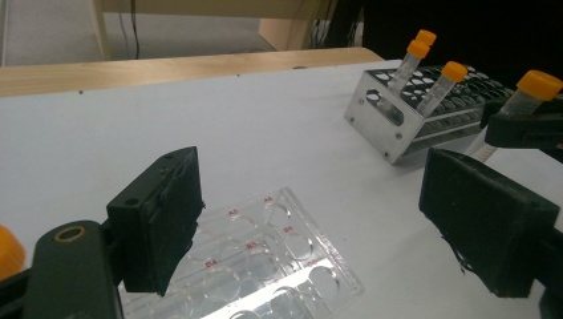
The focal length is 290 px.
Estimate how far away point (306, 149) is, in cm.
34.1
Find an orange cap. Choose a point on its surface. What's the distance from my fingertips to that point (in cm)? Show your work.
Where the fingertips would meet: pixel (305, 178), depth ≈ 11.4 cm
Orange cap: pixel (542, 85), depth ≈ 18.0 cm
Ahead = object depth - fingertip depth = 18.0 - 11.4 = 6.6 cm
Right of the fingertips ≈ 15.5 cm
Down from the fingertips ≈ -5.4 cm
Total distance = sqrt(ahead^2 + right^2 + down^2) = sqrt(6.6^2 + 15.5^2 + (-5.4)^2) = 17.7 cm
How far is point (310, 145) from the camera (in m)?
0.348
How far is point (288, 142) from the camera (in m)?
0.343
